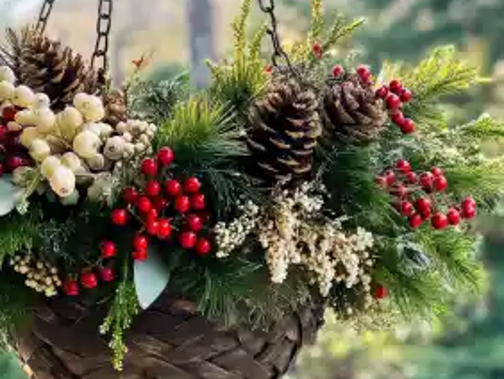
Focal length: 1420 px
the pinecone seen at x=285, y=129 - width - 0.06 m
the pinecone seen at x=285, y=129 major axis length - 0.09 m
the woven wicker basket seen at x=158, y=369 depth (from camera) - 1.24 m
